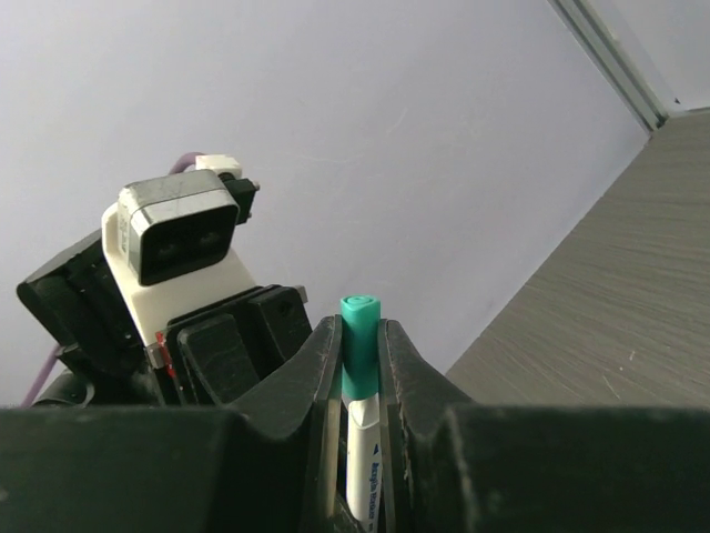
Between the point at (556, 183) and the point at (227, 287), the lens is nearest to the point at (227, 287).
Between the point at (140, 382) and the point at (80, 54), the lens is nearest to the point at (140, 382).
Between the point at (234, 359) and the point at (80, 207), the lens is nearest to the point at (234, 359).
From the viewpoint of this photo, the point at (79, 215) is 63 cm away.
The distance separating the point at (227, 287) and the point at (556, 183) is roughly 67 cm.
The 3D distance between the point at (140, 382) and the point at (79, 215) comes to 45 cm.
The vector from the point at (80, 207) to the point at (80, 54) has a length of 19 cm.
